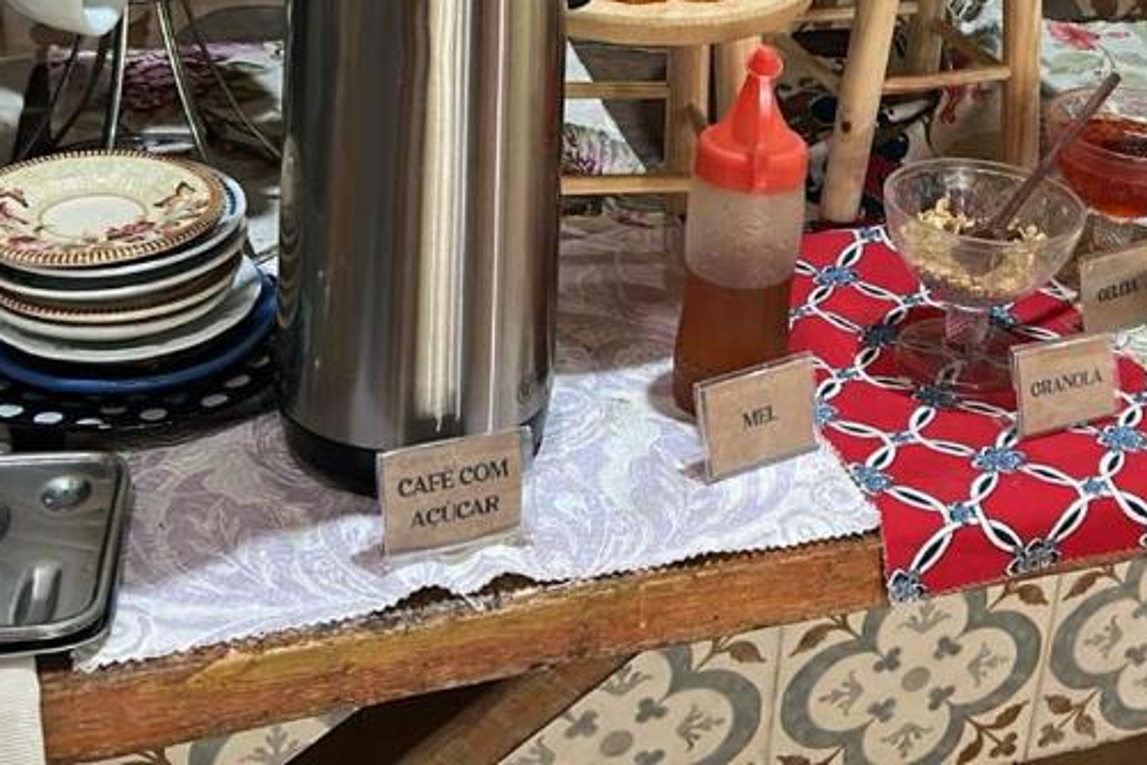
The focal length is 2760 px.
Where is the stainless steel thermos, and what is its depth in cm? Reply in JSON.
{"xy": [422, 74], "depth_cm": 123.4}
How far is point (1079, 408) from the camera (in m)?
1.45
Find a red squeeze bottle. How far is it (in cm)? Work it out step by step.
Position in the image: (740, 234)
Edges: (687, 408), (768, 46)
Size in pixels = sqrt((768 - 687)**2 + (408 - 46)**2) = 371 px
True size ~ 18.5 cm
Depth = focal length * true size / size in pixels = 2760 * 18.5 / 371 = 137.6 cm
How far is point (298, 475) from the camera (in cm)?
133.1
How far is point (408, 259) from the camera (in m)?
1.26
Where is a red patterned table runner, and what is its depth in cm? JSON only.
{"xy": [1042, 479], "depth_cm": 140.2}
